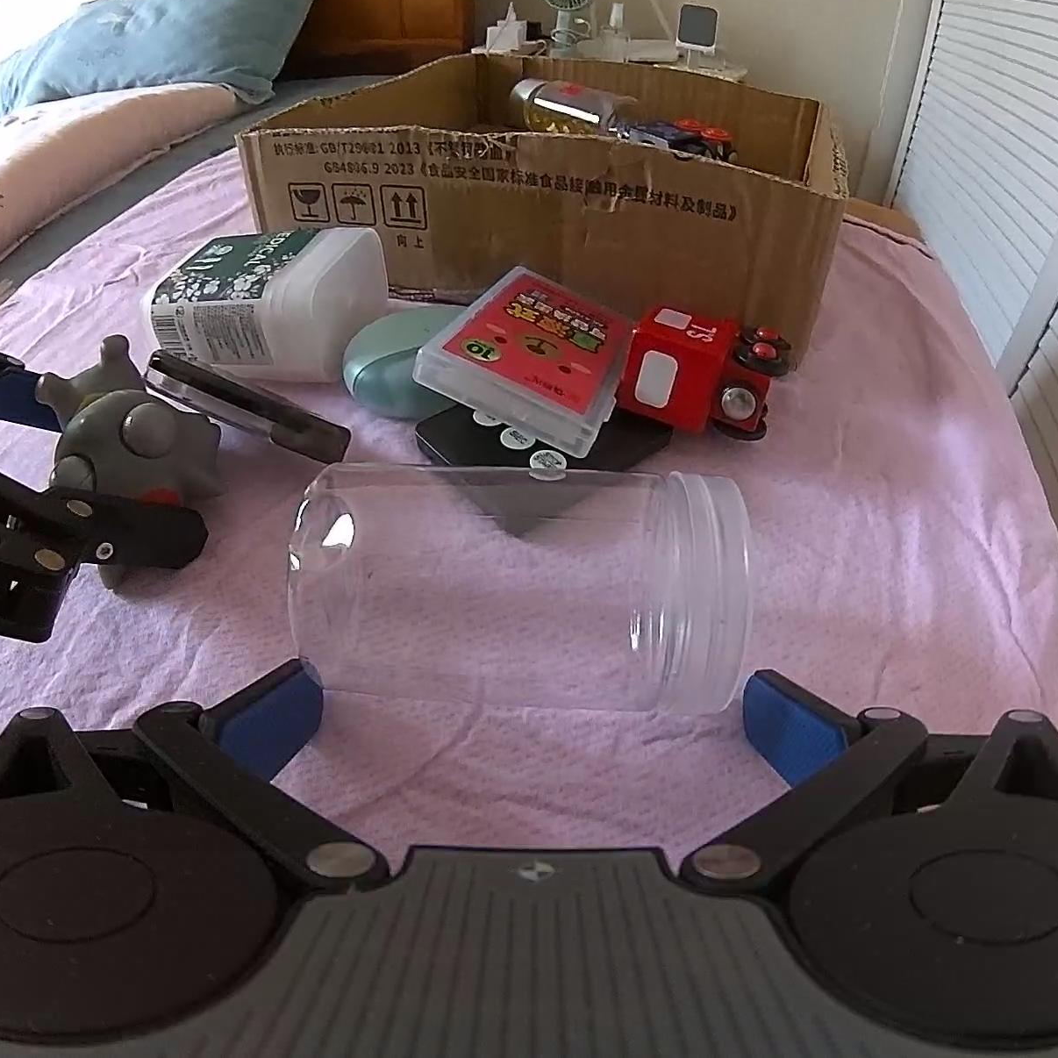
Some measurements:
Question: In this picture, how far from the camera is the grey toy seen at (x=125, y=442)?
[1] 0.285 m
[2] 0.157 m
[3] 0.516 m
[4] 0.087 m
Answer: [2] 0.157 m

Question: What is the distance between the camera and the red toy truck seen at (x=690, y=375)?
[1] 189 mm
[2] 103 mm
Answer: [1] 189 mm

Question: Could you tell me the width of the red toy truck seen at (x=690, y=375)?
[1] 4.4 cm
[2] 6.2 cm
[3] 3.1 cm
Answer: [1] 4.4 cm

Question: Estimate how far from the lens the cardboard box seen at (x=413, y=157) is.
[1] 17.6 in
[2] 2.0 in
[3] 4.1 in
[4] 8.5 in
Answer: [4] 8.5 in

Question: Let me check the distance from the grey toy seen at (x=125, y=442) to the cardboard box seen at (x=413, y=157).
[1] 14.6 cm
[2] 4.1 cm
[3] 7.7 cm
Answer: [1] 14.6 cm

